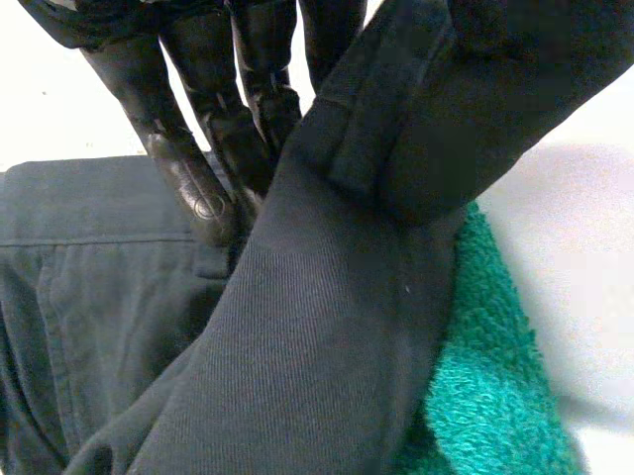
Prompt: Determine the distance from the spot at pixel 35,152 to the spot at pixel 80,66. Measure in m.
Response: 0.107 meters

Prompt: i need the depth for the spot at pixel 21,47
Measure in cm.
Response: 40.3 centimeters

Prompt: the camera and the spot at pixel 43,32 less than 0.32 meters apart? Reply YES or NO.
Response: NO

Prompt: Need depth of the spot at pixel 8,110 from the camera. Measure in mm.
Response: 390 millimeters

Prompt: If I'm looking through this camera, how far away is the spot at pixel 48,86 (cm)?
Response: 40.4 centimeters

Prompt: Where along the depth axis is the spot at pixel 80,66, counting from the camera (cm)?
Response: 41.7 centimeters

